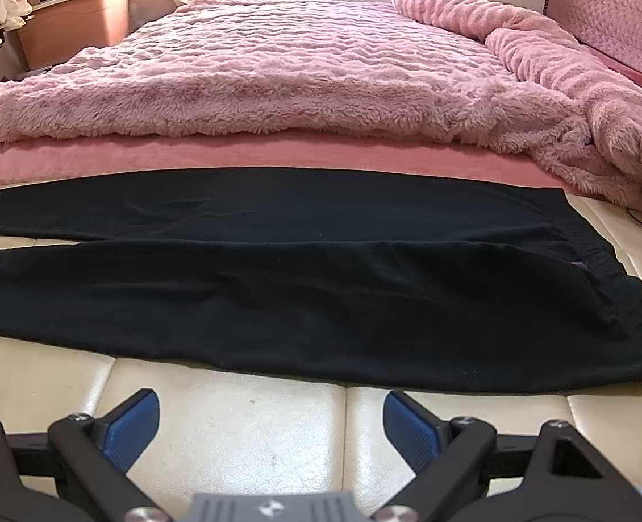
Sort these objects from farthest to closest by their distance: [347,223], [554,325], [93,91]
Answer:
[93,91] → [347,223] → [554,325]

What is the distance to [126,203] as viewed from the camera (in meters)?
0.511

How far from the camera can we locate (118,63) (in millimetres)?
940

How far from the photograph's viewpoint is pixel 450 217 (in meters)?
0.497

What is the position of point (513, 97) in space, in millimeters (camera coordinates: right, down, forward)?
(325, -275, 615)

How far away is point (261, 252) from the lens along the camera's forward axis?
406 mm

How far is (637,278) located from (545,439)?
1.487 feet

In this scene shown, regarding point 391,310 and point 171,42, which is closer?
point 391,310

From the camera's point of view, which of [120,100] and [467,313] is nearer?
[467,313]

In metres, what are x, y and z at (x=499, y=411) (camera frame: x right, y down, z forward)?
(0.146, 0.117, 0.302)

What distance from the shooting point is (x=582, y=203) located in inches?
22.57

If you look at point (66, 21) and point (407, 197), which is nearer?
point (407, 197)

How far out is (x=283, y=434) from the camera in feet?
0.949

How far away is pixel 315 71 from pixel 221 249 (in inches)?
16.25

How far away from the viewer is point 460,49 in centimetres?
115.5

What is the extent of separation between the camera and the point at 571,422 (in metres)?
0.293

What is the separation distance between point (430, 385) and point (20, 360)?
373 millimetres

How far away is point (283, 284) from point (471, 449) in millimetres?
321

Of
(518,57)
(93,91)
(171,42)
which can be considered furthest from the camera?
(171,42)

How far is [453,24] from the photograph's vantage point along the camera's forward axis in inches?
56.16

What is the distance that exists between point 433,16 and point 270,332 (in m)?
1.682

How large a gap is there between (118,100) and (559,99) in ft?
2.441

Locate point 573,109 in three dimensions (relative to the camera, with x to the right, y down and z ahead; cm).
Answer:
(43.4, -26.2, 59.1)
